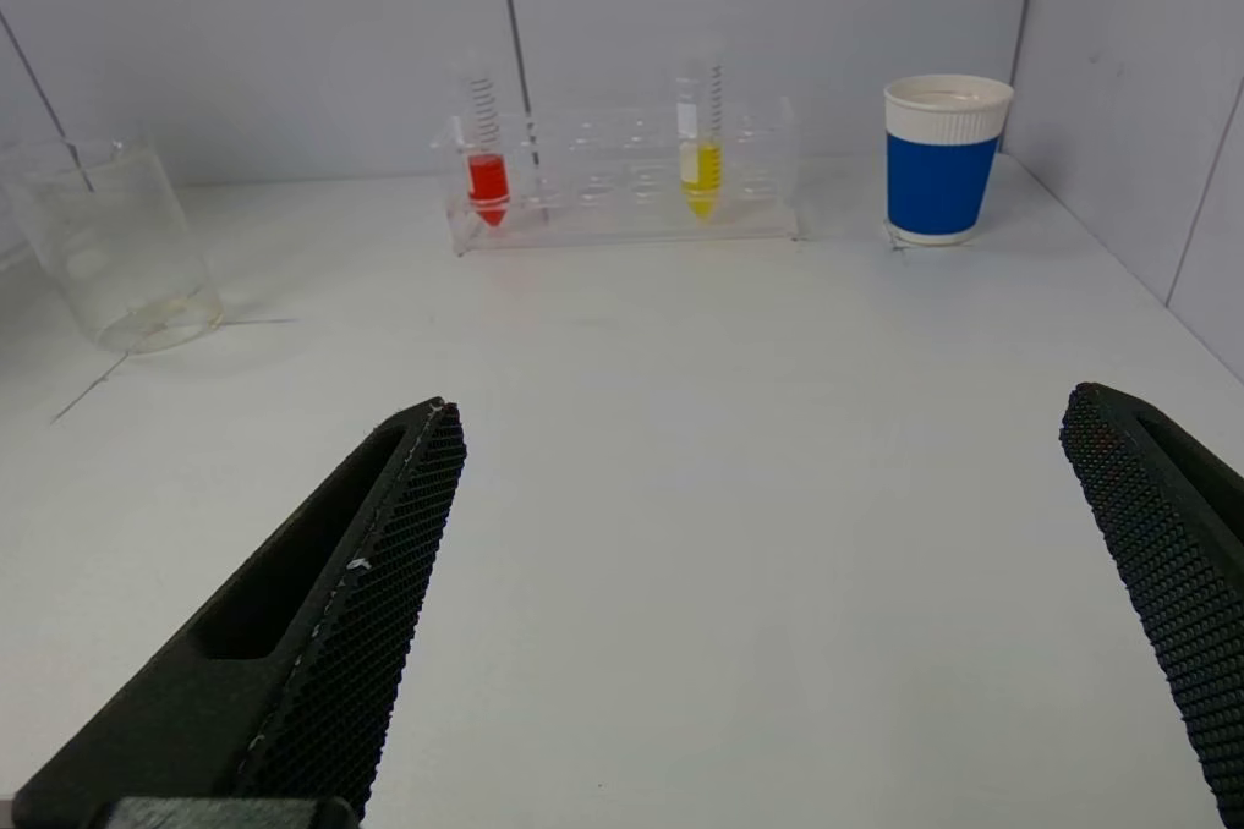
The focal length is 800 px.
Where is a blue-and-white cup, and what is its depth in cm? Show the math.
Position in the image: (948, 174)
Endpoints: (949, 75), (949, 243)
Size in pixels = 243 − 75 = 168 px
True size ≈ 11.0 cm
Depth = focal length × true size / size in pixels = 800 × 11.0 / 168 = 52.4 cm
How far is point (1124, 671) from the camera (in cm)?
25.6
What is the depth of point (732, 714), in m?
0.250
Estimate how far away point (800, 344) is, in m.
0.432
